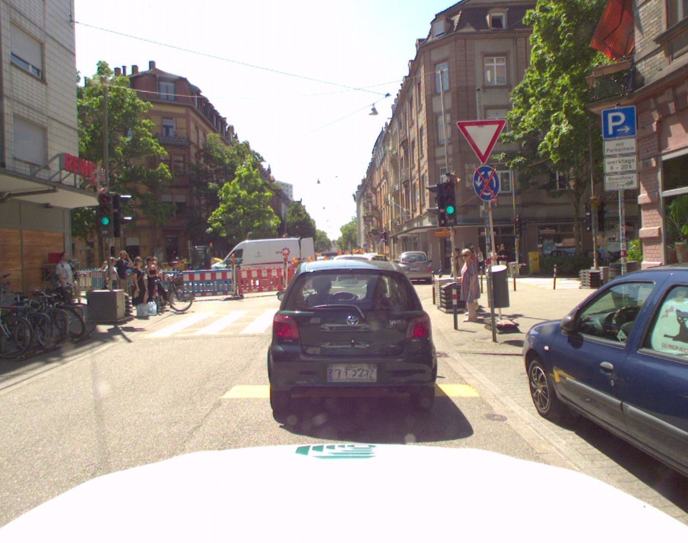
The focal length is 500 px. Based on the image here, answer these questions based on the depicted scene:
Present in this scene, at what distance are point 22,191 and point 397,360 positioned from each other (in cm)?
1353

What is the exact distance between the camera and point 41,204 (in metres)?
16.0

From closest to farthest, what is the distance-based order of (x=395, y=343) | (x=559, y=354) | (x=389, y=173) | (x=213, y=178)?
(x=559, y=354) → (x=395, y=343) → (x=213, y=178) → (x=389, y=173)

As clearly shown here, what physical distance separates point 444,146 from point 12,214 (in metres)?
12.8

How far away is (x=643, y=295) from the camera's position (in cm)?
338

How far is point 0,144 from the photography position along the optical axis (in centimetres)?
1348

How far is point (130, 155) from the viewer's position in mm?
38084

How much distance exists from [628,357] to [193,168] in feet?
144

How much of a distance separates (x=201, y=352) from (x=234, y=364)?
4.23 ft

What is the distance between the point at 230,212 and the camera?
140ft

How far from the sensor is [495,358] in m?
7.38

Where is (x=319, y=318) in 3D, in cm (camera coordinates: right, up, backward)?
(-24, -43, -457)

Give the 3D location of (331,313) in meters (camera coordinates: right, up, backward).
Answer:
(-0.13, -0.38, -4.57)

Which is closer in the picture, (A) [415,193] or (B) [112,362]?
(B) [112,362]

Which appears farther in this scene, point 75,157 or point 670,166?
point 75,157

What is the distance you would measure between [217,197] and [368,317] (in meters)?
46.1

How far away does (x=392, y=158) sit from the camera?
5564 centimetres

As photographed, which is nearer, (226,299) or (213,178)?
(226,299)

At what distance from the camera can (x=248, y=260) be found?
3076 cm

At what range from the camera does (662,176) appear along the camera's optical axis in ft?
33.9

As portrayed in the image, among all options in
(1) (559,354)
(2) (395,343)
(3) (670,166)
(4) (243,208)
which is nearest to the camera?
(1) (559,354)

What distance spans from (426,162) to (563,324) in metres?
31.5

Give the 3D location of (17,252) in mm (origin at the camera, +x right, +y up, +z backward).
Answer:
(-10026, 588, -14862)
